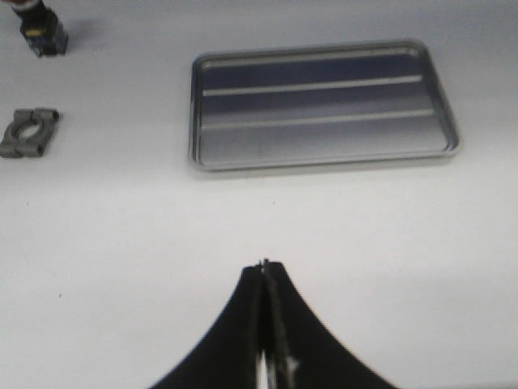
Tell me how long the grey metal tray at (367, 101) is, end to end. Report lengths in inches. 9 in
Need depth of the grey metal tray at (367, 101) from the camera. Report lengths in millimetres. 379 mm
